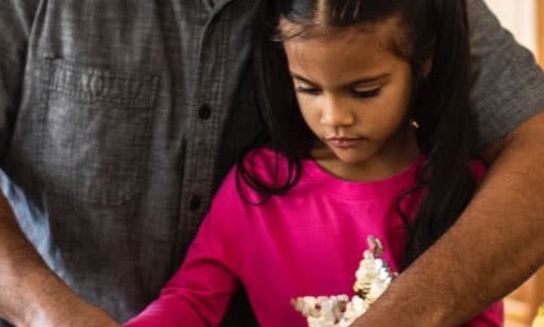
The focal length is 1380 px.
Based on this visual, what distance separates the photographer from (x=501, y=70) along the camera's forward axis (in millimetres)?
1542

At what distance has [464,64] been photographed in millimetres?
1526

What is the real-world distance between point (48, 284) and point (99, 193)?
0.27 m

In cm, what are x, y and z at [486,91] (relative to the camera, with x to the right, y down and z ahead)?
(24, -8, 153)

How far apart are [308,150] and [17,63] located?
0.35 meters

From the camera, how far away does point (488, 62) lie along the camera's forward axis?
155cm

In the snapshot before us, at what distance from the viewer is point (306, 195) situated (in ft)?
5.06

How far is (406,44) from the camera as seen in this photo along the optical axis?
149 cm

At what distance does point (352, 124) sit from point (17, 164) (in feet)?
1.32

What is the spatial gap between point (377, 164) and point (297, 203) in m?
0.11

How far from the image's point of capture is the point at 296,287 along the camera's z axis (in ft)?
4.94

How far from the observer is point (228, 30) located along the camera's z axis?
5.23 feet

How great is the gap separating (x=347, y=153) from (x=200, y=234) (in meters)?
0.19

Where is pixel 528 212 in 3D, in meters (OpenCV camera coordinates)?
(0.26, 0.05, 1.39)

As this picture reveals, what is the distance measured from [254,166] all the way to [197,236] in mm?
101

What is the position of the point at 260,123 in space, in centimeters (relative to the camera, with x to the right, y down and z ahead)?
(-1, -5, 160)

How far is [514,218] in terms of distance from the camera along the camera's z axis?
138cm

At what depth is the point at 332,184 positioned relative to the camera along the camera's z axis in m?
1.54
